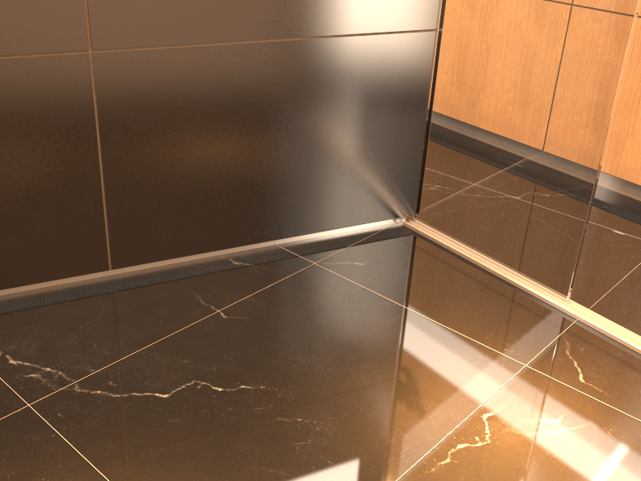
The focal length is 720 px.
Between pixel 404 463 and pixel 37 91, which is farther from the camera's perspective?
pixel 37 91

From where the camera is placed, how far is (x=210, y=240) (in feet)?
10.0

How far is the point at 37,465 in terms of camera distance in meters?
2.02

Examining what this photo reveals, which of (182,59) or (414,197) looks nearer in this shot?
(182,59)

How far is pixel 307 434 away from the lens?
7.20 feet

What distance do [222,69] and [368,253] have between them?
1.05 m

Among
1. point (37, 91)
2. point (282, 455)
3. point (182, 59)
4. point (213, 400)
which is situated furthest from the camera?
point (182, 59)

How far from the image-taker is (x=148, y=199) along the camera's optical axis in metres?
2.84

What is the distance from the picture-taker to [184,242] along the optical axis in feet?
9.84

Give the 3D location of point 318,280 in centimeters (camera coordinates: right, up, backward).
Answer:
(-1, -16, -302)

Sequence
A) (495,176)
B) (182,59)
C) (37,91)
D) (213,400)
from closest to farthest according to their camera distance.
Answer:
(213,400) < (37,91) < (182,59) < (495,176)

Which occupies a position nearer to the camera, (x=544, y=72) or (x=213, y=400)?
(x=213, y=400)

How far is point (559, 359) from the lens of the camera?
2.61 m

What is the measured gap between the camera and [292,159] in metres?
3.06

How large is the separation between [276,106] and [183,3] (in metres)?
0.56

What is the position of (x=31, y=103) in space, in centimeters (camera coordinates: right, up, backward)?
(-101, 48, -248)

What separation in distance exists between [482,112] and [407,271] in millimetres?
739

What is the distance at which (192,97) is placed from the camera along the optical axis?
2.74 meters

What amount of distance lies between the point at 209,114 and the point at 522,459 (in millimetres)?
1660

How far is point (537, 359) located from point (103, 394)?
4.91ft

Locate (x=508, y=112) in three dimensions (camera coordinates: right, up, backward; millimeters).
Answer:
(753, 512, -2920)

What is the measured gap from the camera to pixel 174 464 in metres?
2.05

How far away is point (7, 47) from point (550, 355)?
2.16 m
